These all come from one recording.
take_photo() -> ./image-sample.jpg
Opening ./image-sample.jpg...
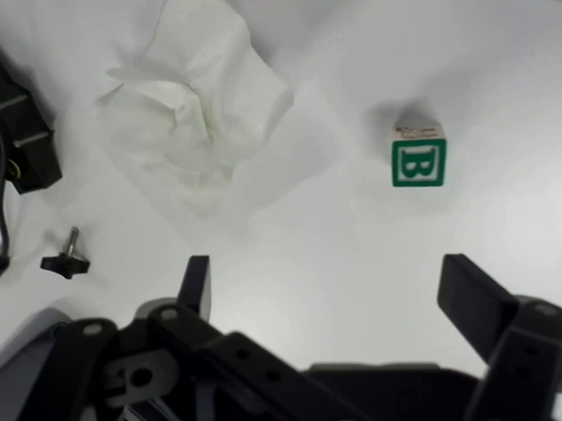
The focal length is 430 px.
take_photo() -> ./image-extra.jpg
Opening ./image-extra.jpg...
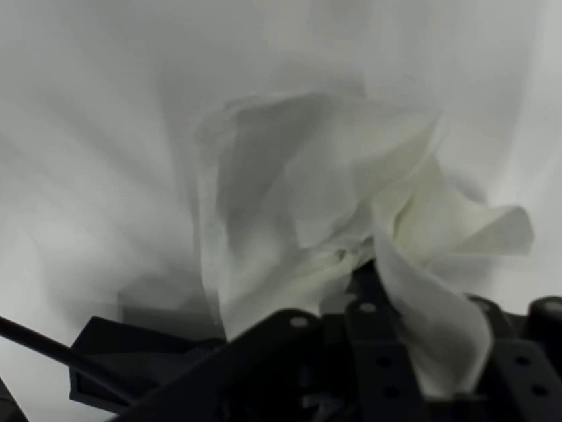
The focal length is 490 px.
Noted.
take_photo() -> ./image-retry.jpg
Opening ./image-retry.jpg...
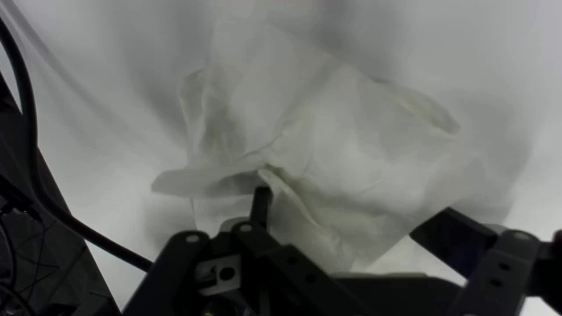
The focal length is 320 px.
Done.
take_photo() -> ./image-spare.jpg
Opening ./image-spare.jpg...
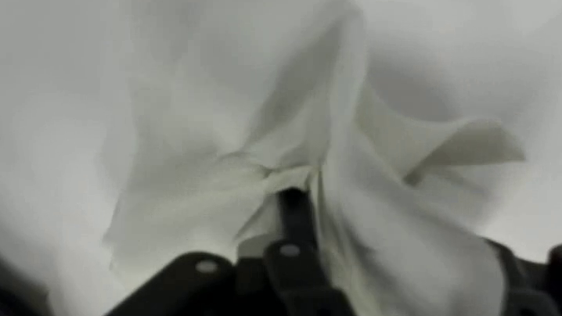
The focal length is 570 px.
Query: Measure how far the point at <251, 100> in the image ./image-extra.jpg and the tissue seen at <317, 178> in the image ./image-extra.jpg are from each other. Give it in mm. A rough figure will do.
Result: ~31 millimeters
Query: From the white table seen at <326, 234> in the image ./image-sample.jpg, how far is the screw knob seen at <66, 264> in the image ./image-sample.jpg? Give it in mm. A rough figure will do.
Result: Looks like 242 millimeters.
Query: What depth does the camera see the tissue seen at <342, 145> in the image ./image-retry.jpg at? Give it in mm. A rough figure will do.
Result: 148 millimeters.
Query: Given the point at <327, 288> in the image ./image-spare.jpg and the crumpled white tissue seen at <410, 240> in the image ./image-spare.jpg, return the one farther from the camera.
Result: That's the crumpled white tissue seen at <410, 240> in the image ./image-spare.jpg.
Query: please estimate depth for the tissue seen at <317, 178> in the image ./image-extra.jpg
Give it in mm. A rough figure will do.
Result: Approximately 157 millimeters.
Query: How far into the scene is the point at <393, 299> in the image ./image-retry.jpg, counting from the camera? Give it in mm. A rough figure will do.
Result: 87 millimeters, roughly.
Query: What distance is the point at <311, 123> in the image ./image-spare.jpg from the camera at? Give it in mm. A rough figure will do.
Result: Around 163 millimeters.
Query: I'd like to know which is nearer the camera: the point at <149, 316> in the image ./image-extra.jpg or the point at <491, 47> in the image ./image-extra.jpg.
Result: The point at <491, 47> in the image ./image-extra.jpg is the nearer one.
